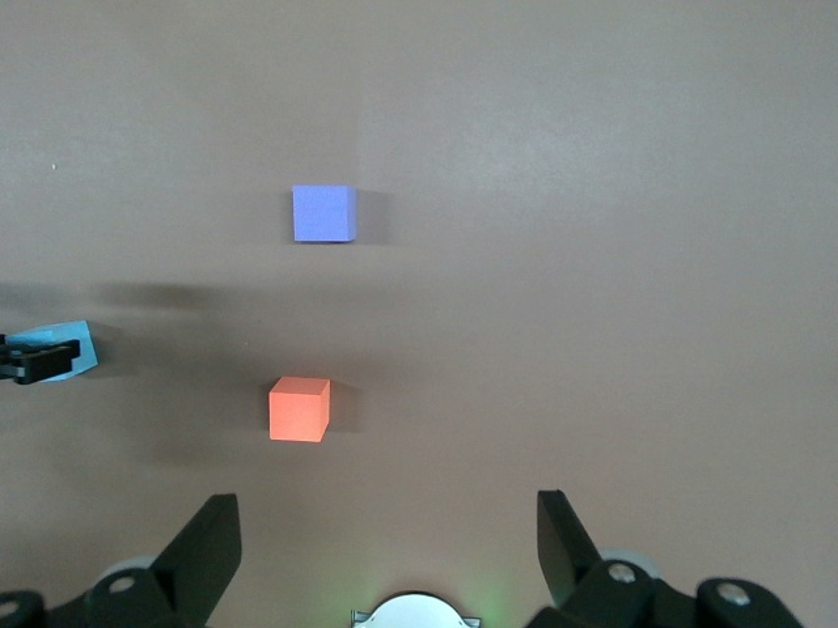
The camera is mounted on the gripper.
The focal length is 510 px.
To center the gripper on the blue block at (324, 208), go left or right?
left
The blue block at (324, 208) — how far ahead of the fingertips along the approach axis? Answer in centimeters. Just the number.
40.8
